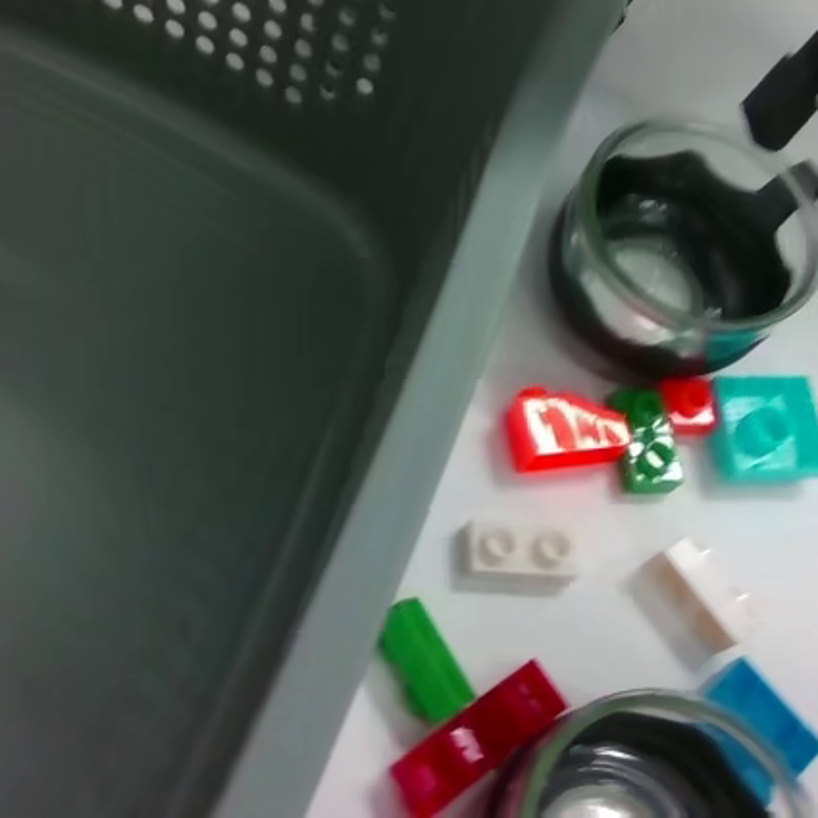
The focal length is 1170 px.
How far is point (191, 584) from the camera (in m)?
0.316
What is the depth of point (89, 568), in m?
0.314
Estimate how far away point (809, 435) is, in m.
0.365
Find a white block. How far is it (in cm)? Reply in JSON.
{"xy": [516, 549], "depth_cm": 32.9}
